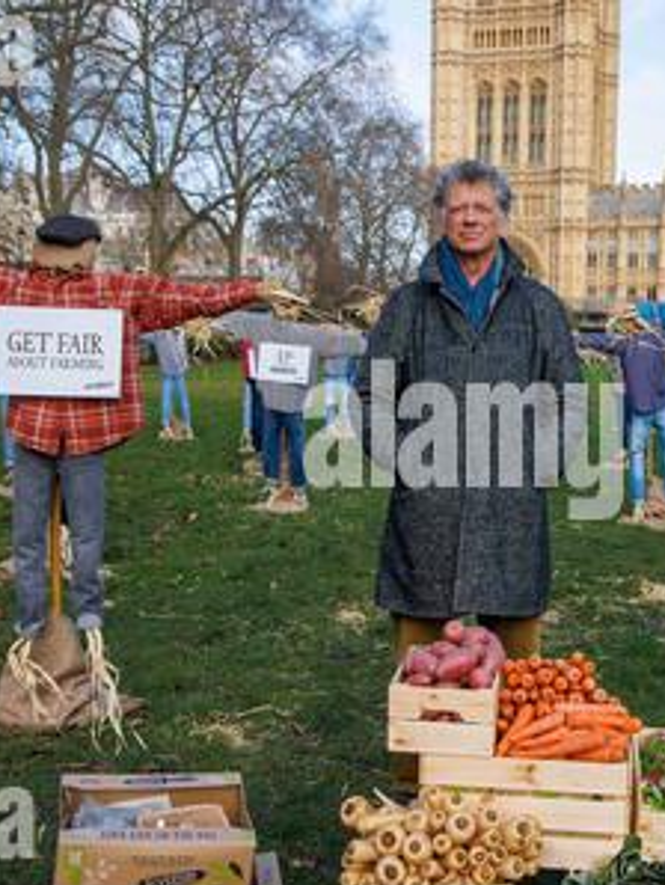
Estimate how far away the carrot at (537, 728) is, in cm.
400.4
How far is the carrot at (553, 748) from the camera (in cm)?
394.1
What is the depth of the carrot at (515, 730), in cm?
403.3
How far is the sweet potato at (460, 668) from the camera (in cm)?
409.0
